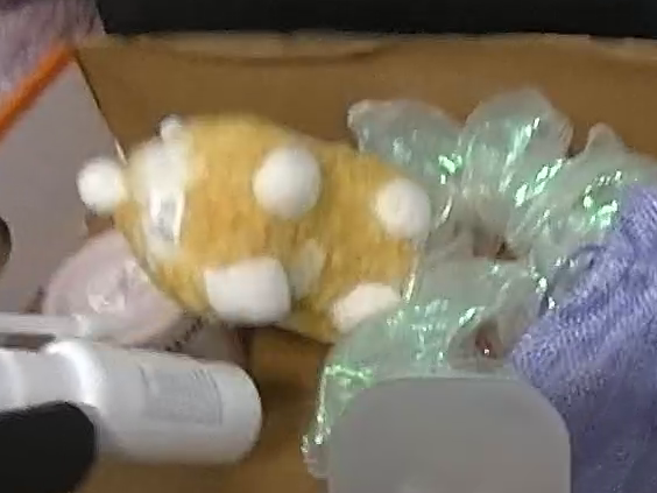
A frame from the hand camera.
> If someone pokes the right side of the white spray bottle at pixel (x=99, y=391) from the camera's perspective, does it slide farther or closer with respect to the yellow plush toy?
Farther.
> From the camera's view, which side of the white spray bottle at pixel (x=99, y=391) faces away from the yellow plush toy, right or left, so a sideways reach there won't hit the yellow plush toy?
Left.
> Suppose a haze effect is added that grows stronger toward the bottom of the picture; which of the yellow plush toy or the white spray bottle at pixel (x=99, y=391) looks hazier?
The white spray bottle.
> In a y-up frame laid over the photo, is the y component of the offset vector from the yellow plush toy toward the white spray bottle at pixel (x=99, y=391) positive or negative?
Negative.
